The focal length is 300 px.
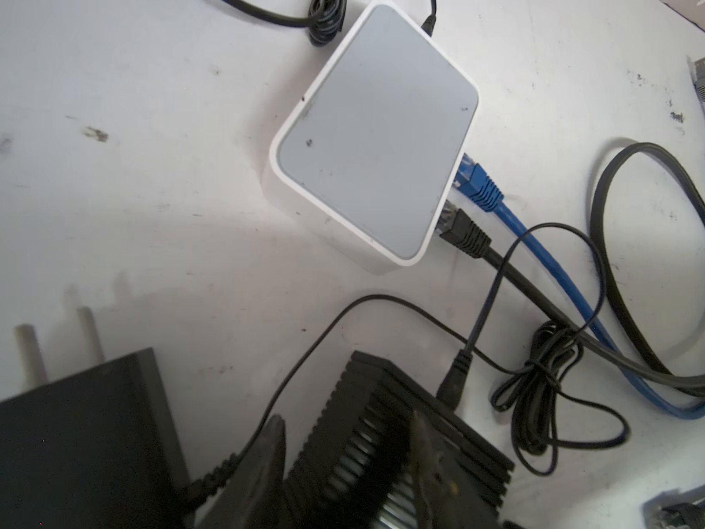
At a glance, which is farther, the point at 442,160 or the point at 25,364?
the point at 442,160

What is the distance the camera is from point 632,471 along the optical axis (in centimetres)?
18.2

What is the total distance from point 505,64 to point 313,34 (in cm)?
13.8

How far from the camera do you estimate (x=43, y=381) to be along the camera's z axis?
0.08 meters

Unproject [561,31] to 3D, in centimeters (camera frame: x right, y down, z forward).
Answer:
(16.5, -17.3, 23.6)

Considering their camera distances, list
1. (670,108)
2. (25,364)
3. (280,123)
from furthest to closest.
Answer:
(670,108) → (280,123) → (25,364)

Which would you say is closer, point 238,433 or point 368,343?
point 238,433

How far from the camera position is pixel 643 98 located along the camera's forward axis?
0.902 feet

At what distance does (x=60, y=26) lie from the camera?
9.9 centimetres

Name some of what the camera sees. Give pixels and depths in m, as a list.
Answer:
- white box [376, 137]: 0.119 m

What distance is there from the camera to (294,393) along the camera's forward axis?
0.368ft

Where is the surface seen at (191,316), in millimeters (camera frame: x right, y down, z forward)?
(-56, 17, 102)

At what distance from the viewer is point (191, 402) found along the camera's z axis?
0.10 meters

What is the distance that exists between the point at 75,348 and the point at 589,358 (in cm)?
24.7

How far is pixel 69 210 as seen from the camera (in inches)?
3.64

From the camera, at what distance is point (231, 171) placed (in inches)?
4.54

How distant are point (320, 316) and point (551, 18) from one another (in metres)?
0.28

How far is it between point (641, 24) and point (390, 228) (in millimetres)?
395
